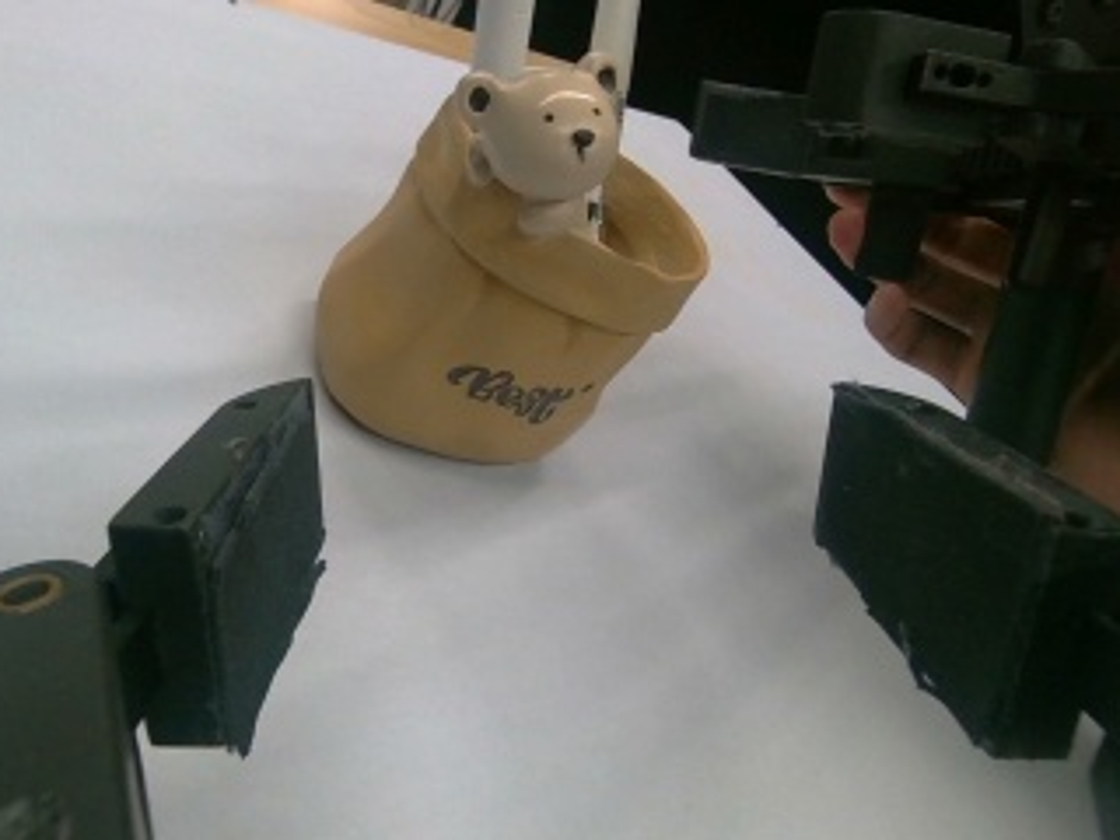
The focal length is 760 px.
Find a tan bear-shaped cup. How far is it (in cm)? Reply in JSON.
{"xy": [491, 306], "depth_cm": 17.2}
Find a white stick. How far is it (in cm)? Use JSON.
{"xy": [495, 54], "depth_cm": 17.8}
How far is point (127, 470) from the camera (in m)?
0.158
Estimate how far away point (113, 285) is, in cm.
19.0
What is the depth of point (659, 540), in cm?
23.8
